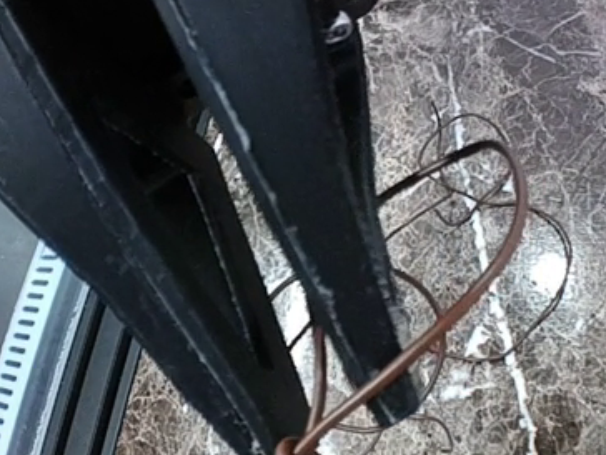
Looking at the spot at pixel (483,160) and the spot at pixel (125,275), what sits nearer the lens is the spot at pixel (125,275).
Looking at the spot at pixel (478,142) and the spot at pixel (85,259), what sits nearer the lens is the spot at pixel (85,259).
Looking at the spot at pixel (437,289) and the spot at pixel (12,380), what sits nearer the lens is the spot at pixel (437,289).
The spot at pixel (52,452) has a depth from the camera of 33 cm.
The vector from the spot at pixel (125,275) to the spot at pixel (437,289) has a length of 26 cm.
